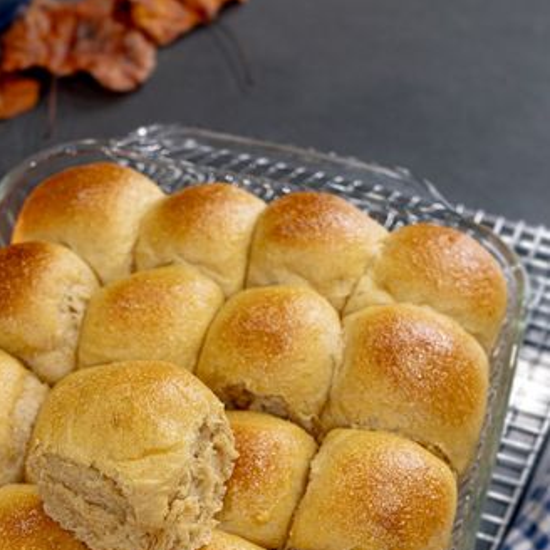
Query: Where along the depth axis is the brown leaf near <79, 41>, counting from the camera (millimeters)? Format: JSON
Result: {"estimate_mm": 943}
